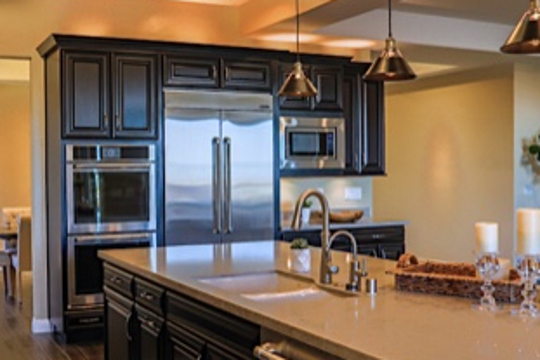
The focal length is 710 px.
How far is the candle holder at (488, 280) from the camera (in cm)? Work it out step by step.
Edges: (488, 252), (489, 309)
Actual span: about 20.0 cm
Span in the image = sqrt((489 - 488)^2 + (309 - 252)^2) = 57 px
Depth = focal length * actual span / span in the image = 710 * 20.0 / 57 = 249.1 cm
